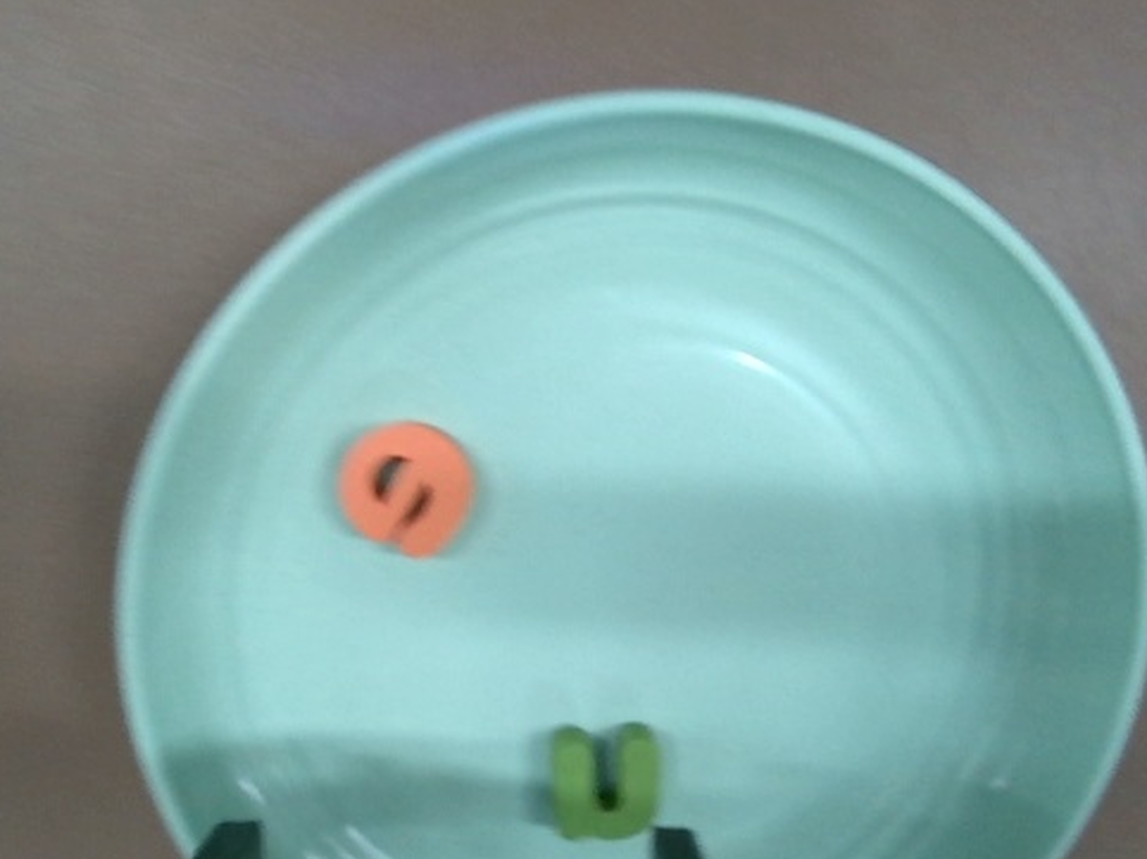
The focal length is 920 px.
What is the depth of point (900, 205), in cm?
16.3
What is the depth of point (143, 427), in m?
0.186
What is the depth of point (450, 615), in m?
0.191
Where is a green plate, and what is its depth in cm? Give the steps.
Location: (945, 436)
Edge pixels: (135, 750), (1127, 400)
Size in the image = sqrt((1127 - 135)^2 + (750 - 400)^2) = 1052 px
Actual size ≈ 19.5 cm
Depth = focal length * actual size / size in the image = 920 * 19.5 / 1052 = 17.1 cm
